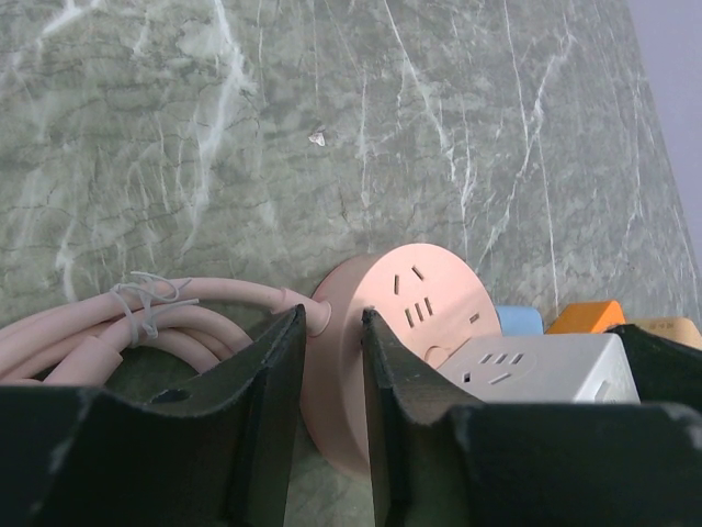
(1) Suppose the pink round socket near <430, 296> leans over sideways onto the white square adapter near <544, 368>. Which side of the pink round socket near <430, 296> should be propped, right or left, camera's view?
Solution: right
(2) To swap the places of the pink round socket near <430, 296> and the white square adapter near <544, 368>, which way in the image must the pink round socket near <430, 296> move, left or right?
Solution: right
